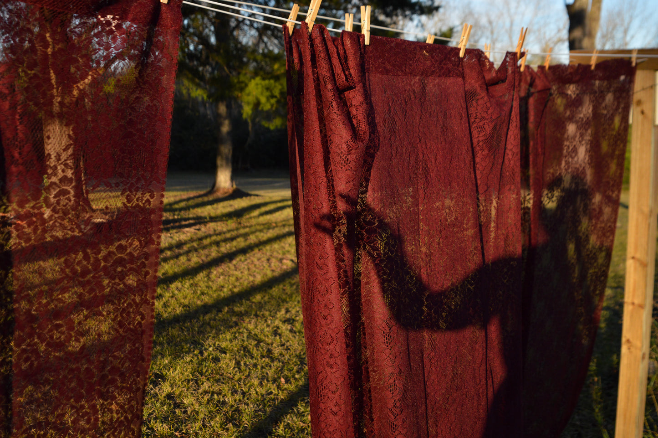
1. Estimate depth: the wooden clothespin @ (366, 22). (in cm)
108.0
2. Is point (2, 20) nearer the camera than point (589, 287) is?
yes
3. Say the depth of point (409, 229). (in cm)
113.3
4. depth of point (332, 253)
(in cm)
105.8
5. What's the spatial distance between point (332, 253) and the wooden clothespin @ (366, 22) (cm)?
48.0
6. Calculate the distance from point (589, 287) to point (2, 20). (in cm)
145.6
